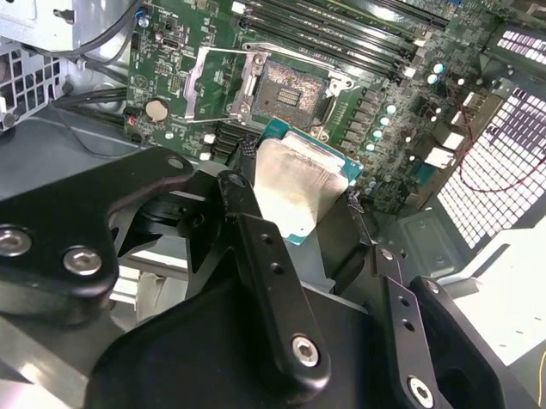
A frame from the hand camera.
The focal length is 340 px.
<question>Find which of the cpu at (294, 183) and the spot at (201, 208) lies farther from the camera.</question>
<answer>cpu at (294, 183)</answer>
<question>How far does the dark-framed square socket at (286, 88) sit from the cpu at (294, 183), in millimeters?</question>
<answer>185</answer>
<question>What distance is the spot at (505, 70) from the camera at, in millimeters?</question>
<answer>276</answer>
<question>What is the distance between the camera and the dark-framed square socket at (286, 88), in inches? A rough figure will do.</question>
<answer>12</answer>
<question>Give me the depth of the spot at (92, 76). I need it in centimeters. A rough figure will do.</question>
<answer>32</answer>
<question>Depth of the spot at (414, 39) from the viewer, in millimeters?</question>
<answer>272</answer>
